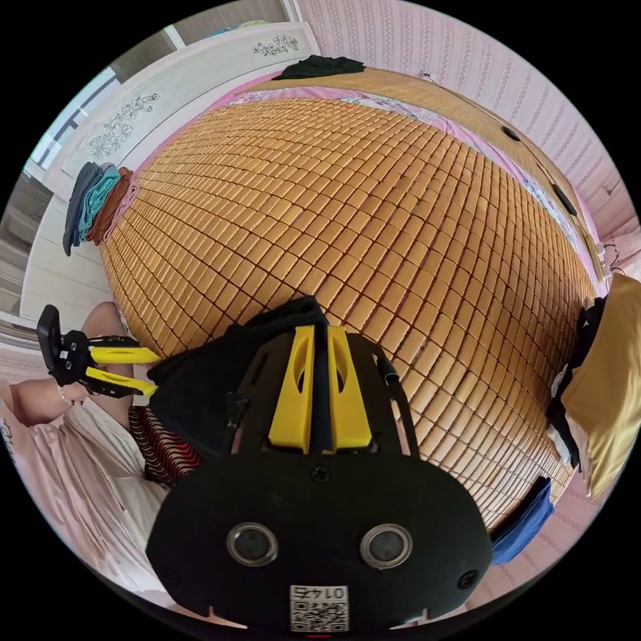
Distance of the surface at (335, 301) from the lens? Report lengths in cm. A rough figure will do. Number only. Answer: 23
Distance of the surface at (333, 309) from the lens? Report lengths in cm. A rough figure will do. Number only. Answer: 23
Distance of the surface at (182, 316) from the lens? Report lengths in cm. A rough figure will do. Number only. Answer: 25
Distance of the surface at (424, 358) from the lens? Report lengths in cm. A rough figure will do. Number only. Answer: 21
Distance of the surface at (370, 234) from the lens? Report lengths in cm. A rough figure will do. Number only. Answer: 24
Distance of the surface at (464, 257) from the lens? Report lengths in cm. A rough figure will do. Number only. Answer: 22
